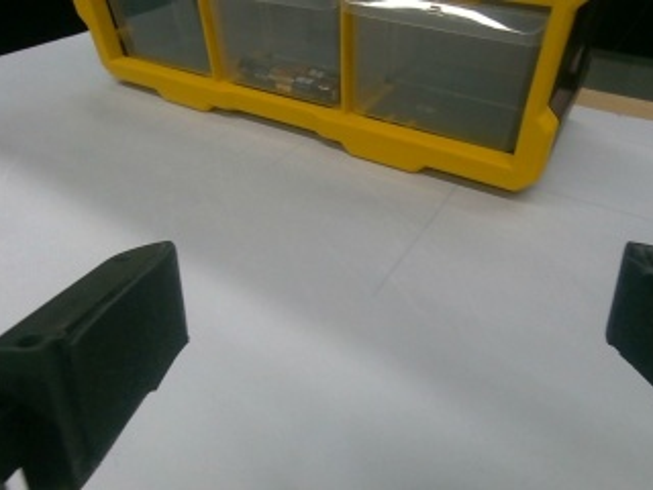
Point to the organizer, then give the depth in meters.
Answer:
[415, 154], 0.282 meters

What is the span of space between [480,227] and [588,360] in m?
0.093

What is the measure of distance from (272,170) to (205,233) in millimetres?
72

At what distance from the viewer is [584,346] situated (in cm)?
18.6

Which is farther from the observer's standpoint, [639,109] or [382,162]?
[639,109]

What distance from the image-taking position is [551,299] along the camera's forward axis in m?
0.206

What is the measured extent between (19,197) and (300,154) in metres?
0.180

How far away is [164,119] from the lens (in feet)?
1.217

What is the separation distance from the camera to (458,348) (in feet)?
0.622

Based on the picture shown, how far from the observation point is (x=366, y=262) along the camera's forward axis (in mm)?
233

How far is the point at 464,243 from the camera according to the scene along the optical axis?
23.9cm

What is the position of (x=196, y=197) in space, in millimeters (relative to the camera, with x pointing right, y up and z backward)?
(-81, 30, -285)

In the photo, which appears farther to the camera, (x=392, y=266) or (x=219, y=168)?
(x=219, y=168)

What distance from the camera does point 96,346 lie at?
6.6 centimetres

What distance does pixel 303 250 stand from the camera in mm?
243

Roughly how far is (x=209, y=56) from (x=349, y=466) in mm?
310

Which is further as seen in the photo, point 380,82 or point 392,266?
point 380,82

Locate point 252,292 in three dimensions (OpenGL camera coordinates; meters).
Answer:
(-0.036, -0.023, -0.220)
